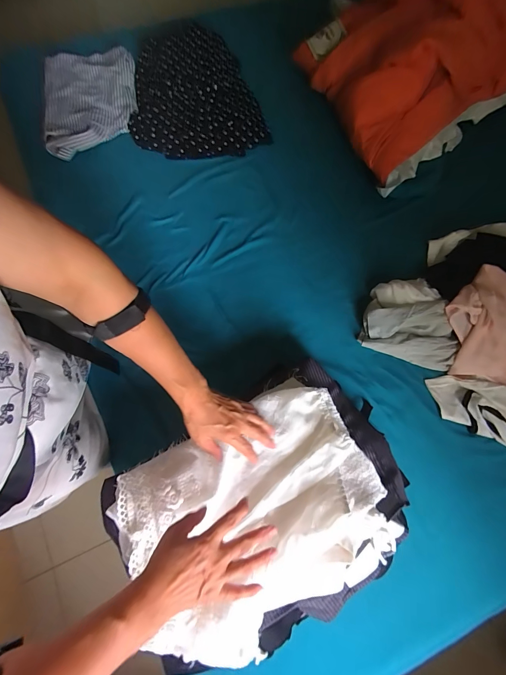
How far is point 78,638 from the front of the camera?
0.952 ft

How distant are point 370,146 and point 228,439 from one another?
843mm

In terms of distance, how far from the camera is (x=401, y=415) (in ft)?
2.28

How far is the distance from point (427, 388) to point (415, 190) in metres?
0.55

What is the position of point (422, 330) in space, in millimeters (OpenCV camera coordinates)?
(389, -16, 719)

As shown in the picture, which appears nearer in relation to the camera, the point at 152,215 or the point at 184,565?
the point at 184,565

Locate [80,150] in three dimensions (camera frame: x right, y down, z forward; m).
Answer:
(-0.473, -0.513, 0.858)

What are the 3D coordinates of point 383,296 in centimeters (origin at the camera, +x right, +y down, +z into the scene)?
(30.7, -9.6, 73.5)

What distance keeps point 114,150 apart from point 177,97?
234mm

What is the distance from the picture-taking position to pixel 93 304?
329 mm

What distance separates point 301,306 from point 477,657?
124.9cm

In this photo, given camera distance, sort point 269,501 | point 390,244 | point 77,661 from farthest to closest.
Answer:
point 390,244
point 269,501
point 77,661

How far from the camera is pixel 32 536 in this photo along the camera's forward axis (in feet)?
3.43

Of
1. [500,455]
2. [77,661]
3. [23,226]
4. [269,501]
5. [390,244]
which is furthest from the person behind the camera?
[390,244]

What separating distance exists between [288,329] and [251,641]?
54.9 centimetres

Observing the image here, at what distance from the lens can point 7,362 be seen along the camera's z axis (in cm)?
23.6

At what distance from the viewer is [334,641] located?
1.947 feet

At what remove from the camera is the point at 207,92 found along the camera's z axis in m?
0.89

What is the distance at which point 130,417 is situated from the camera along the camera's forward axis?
2.229ft

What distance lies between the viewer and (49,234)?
267 millimetres

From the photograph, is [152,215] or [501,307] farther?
[152,215]

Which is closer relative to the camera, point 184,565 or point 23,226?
point 23,226

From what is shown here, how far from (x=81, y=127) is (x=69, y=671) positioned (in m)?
1.07
